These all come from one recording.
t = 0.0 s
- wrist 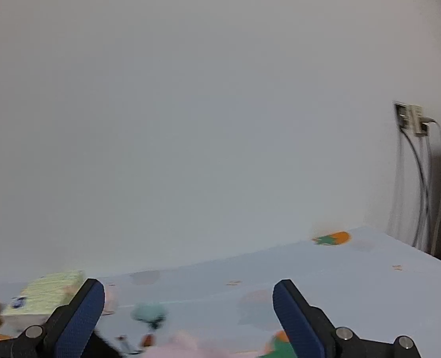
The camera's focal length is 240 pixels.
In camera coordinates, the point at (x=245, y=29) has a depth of 16.4 inches.
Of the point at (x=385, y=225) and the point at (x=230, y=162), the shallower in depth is the point at (x=230, y=162).
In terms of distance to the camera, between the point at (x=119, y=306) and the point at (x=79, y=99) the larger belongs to the point at (x=79, y=99).
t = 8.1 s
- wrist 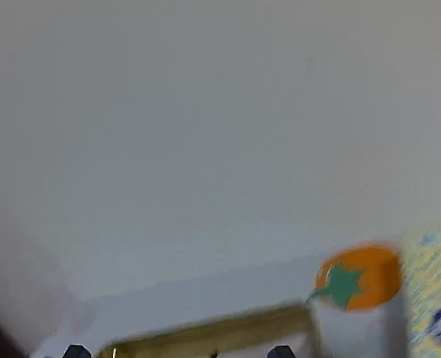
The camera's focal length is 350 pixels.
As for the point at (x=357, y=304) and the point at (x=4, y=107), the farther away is the point at (x=4, y=107).
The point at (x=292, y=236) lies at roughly 13.3 inches from the camera.
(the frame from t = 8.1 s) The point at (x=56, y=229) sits 16.7 inches from the camera.
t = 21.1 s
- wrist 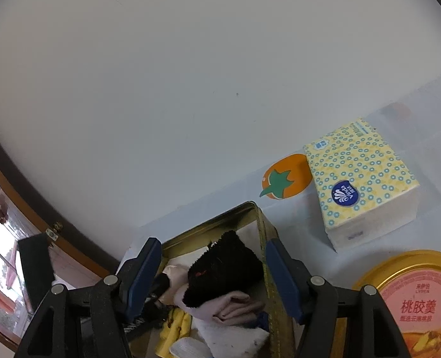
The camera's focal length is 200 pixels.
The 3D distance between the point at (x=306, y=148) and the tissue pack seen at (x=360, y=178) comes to 4.2 inches.
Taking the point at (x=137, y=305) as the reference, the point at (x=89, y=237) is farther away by 22.1 inches.
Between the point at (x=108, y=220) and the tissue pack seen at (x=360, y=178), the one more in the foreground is the tissue pack seen at (x=360, y=178).
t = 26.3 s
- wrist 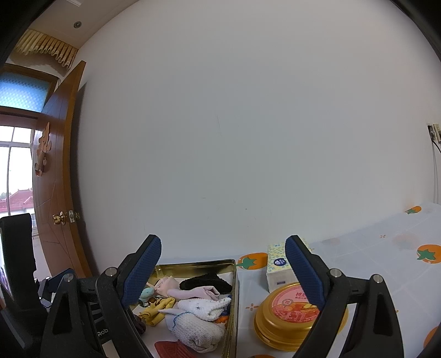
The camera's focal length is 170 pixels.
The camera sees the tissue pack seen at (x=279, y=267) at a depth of 10.1 inches.
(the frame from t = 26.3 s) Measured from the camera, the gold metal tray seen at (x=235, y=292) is 8.5 inches away.
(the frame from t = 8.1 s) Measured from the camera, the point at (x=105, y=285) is 17.7 inches away.
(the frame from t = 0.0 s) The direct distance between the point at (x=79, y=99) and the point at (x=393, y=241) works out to 26.0 inches.
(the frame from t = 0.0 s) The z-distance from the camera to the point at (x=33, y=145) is 13.9 inches.
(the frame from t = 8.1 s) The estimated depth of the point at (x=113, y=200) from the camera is 14.8 inches.
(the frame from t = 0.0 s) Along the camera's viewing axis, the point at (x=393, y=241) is 15.9 inches out.
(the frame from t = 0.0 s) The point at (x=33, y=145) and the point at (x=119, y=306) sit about 13.0 inches from each other.
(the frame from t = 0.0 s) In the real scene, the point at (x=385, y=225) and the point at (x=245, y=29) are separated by 22.7 inches, point to point.
